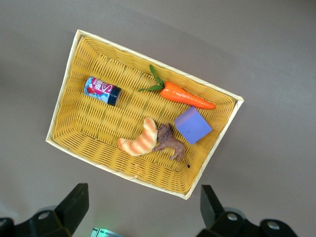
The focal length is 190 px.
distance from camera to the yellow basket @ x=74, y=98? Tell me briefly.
Roughly 18.7 inches.
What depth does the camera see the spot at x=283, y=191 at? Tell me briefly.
Depth: 21.5 inches.
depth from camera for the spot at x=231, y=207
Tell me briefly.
Estimated at 22.3 inches.
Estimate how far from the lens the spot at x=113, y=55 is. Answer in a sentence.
The spot at x=113, y=55 sits about 17.1 inches away.
